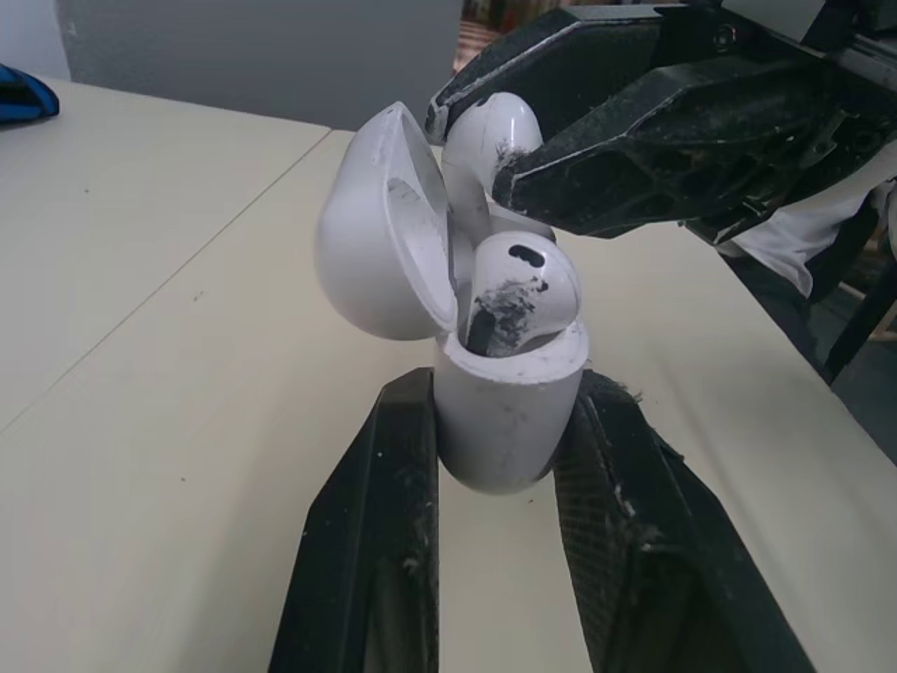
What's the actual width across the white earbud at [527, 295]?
1.3 cm.

